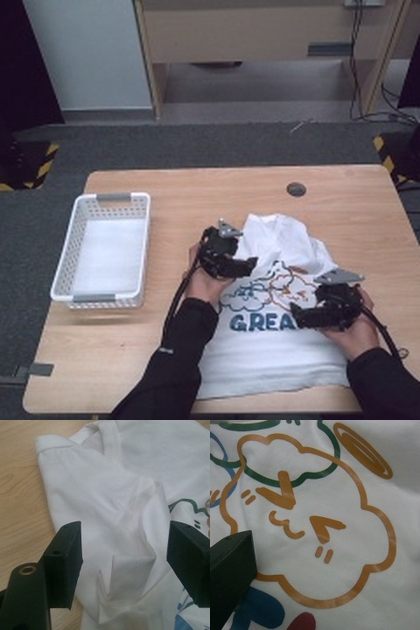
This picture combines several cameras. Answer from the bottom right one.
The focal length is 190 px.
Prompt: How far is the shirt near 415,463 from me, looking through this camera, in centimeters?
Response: The depth is 10 cm.

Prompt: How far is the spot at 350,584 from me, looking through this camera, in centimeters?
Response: The depth is 9 cm.

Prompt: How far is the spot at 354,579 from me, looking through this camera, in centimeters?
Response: The depth is 9 cm.

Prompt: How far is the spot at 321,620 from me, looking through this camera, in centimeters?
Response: The depth is 9 cm.

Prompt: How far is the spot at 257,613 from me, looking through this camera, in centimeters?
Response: The depth is 8 cm.

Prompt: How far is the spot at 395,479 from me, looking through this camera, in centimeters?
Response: The depth is 11 cm.

